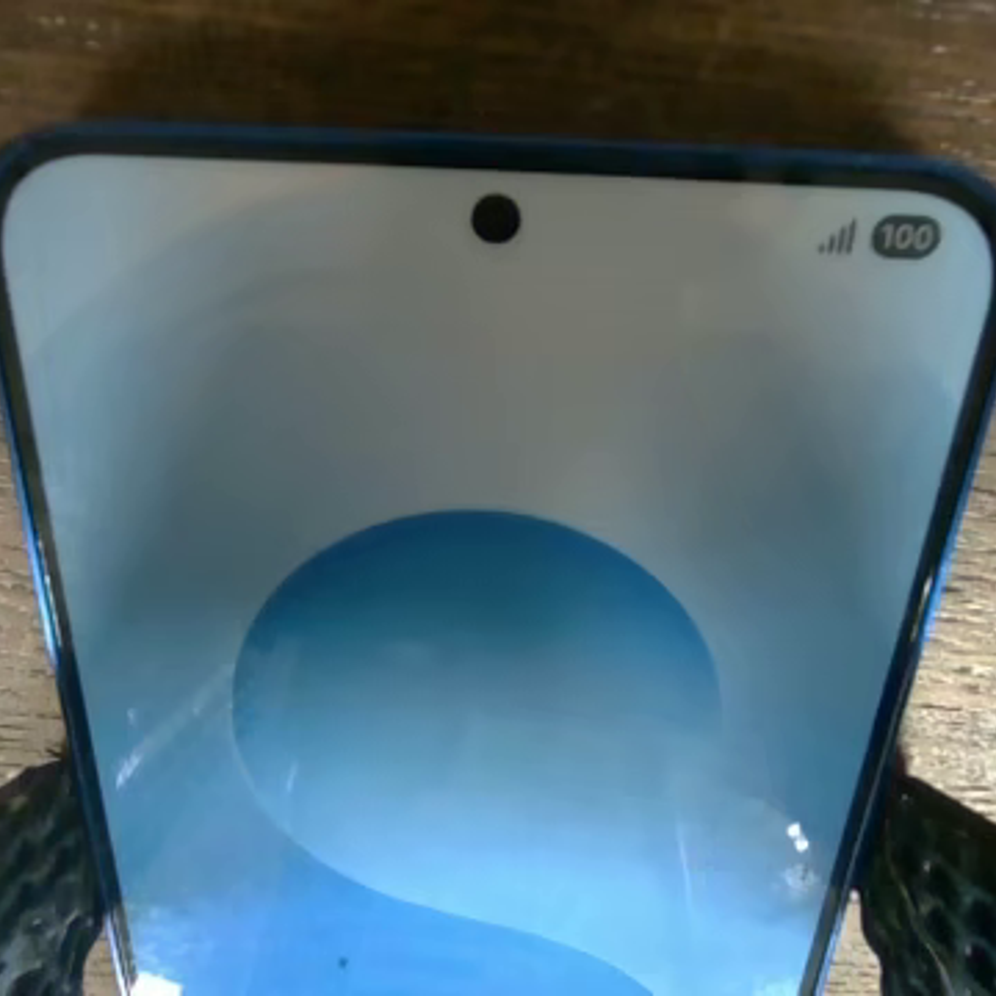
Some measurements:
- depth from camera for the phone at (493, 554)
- about 7.4 cm
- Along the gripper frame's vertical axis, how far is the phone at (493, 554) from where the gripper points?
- 3.6 cm up
